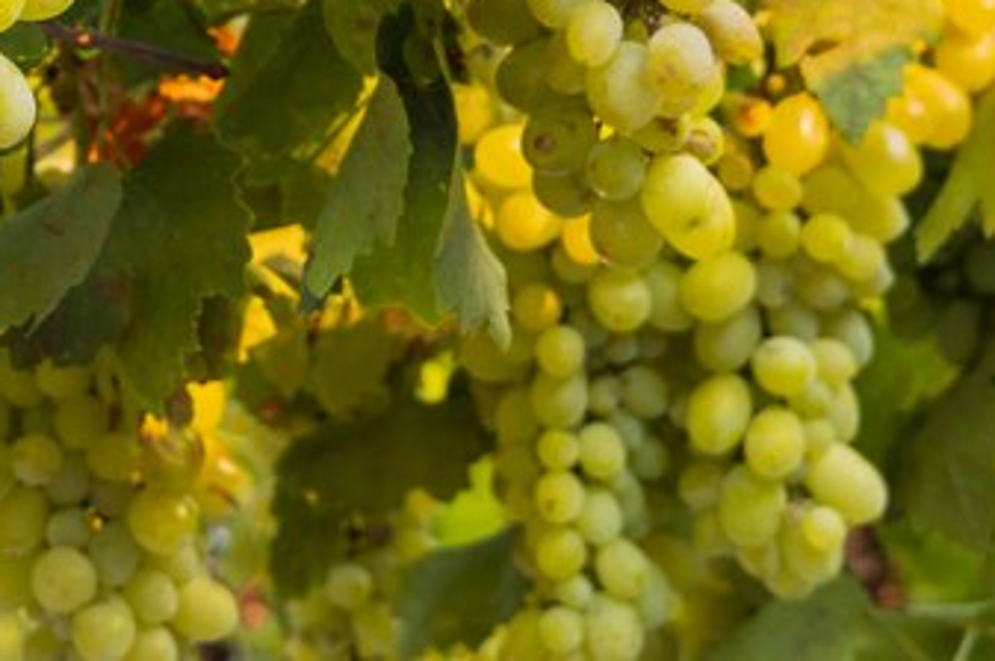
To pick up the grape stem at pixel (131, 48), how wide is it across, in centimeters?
0.5 cm.
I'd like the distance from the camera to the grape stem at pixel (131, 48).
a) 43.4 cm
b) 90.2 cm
b
